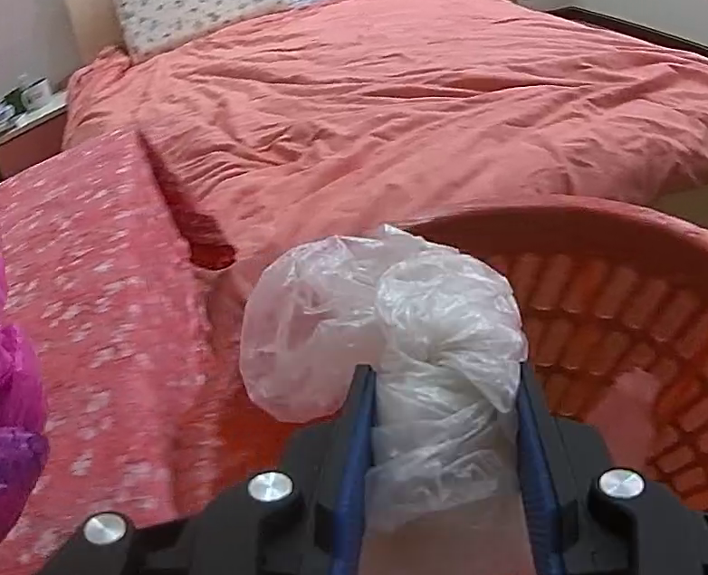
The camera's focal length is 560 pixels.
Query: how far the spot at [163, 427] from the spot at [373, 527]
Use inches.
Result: 6.1 inches
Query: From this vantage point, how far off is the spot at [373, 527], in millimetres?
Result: 101 millimetres
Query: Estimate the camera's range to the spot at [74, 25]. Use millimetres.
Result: 1917 millimetres
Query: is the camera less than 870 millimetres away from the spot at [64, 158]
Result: yes
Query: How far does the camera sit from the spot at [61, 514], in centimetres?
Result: 18.9 centimetres
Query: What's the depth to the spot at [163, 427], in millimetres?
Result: 229 millimetres
